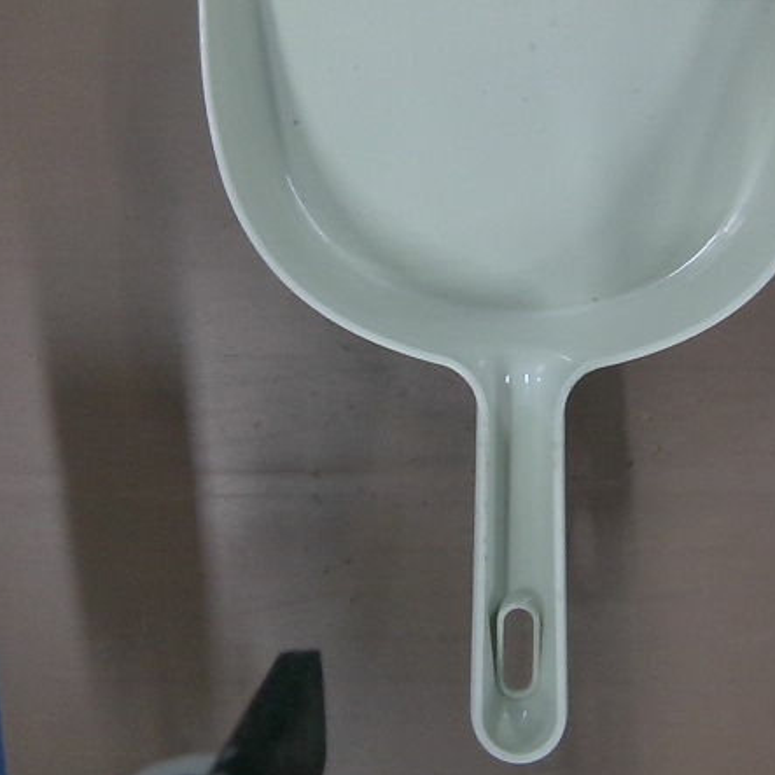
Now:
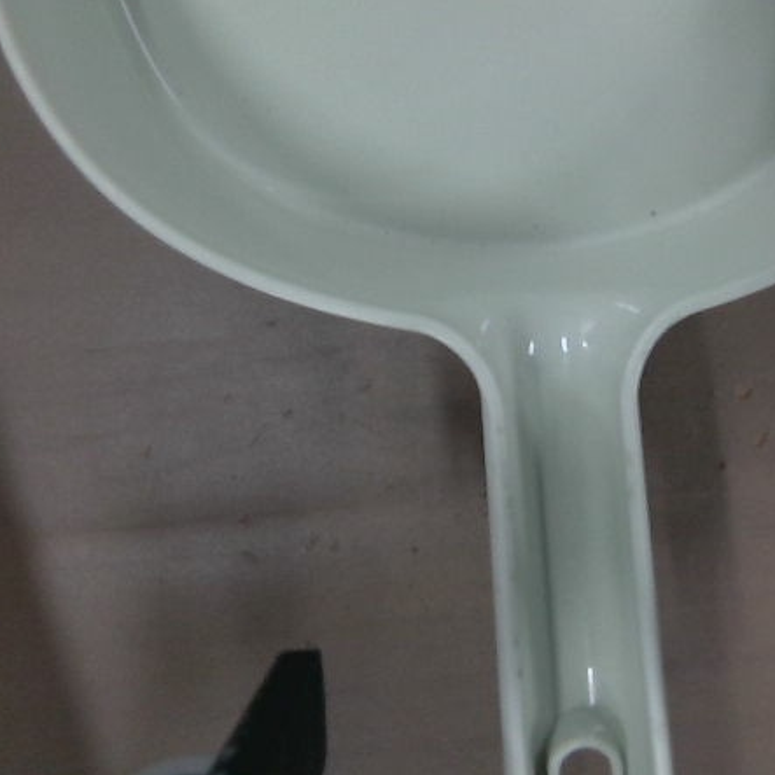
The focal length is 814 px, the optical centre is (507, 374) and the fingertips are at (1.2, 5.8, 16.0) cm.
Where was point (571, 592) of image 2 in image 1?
[519, 523]
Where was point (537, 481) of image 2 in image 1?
[505, 458]
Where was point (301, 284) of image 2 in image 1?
[369, 327]
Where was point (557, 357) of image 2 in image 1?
[522, 386]
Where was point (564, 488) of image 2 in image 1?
[520, 463]
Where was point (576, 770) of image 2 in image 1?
[514, 625]
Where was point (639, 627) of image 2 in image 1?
[555, 544]
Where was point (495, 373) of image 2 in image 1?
[485, 392]
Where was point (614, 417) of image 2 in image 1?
[550, 423]
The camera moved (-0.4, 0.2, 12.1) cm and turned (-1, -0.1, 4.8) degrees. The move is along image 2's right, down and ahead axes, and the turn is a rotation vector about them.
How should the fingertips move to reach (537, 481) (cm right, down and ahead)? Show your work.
In image 1: (505, 458)
Lens distortion: small, but the shift is too small to rely on once the turn is undone
Estimated depth ≈ 15.9 cm
Right of the camera = (x − centre x) × depth / focal length = (537 − 507) × 15.9 / 814 = 0.6 cm
Down from the camera = (y − centre y) × depth / focal length = (481 − 374) × 15.9 / 814 = 2.1 cm
From the fingertips = (right, down, depth) − fingertips = (0.6, 2.1, 15.9) − (1.2, 5.8, 16.0) = (-0.6, -3.7, -0.1) cm
If I closed now, would that point be between the fingertips? no
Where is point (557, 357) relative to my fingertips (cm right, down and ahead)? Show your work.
In image 1: (522, 386)
Lens distortion: small
Corrected for the turn = (522, 386) rotated by (1, 0.1, -4.8) degrees = (524, 370)
Parallax in x = 524 − 557 = -33 px
Pixels from centre = 524 − 507 = 17 px
Depth = (focal length × move right − pixels from centre × move ahead) / parallax = (814 × (-0.4) − 17 × 12.1) / (-33) = (-325.6 − 205.7) / (-33) = -531.3 / (-33) = 16.1 cm
Right of the camera = (x − centre x) × depth / focal length = (557 − 507) × 16.1 / 814 = 1.0 cm
Down from the camera = (y − centre y) × depth / focal length = (357 − 374) × 16.1 / 814 = -0.3 cm
From the fingertips = (right, down, depth) − fingertips = (1.0, -0.3, 16.1) − (1.2, 5.8, 16.0) = (-0.2, -6.1, 0.1) cm
If I closed now, would that point be between the fingertips? no
